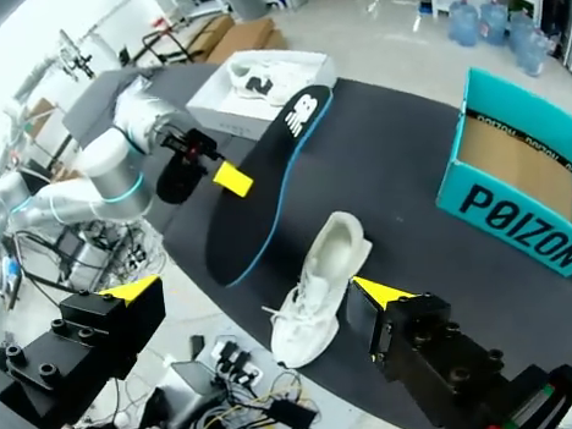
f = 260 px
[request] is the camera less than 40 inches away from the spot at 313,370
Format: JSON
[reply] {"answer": true}
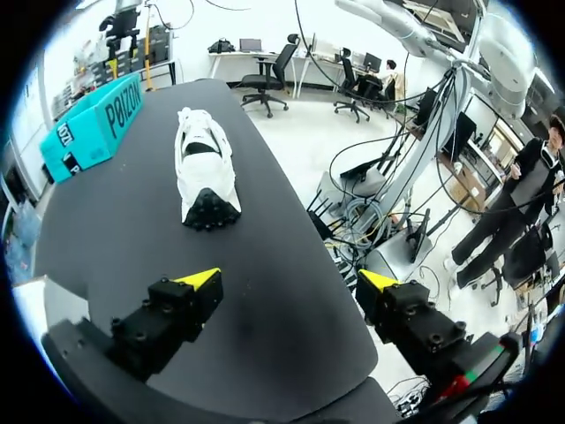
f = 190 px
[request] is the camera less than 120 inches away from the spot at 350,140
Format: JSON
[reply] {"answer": true}
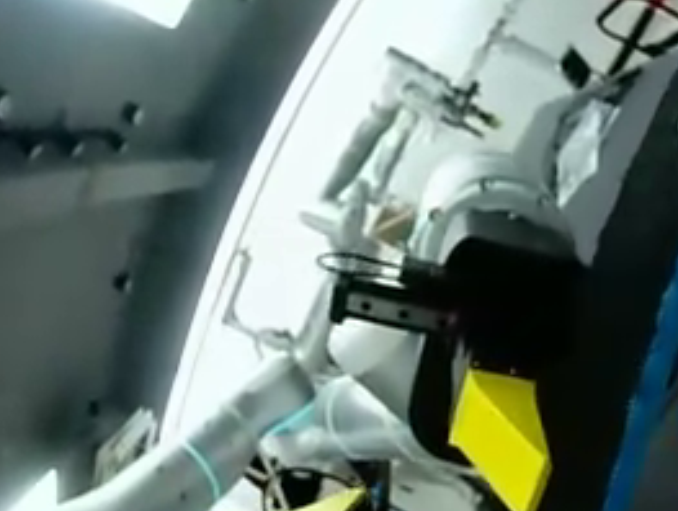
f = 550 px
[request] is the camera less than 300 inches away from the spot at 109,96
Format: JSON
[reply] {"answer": true}
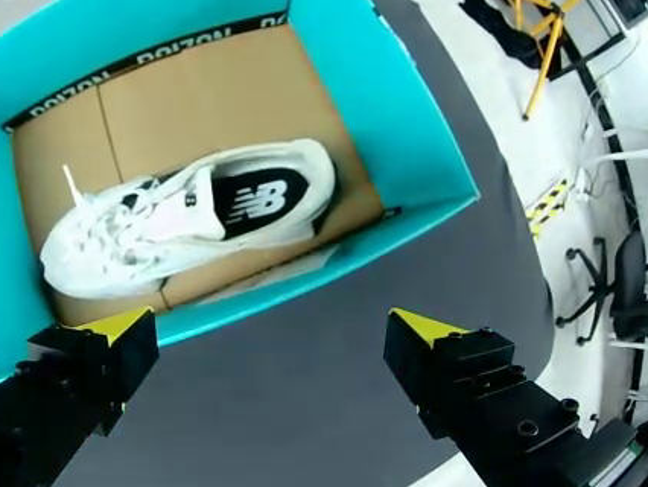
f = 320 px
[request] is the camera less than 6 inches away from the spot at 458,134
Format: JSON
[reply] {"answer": false}
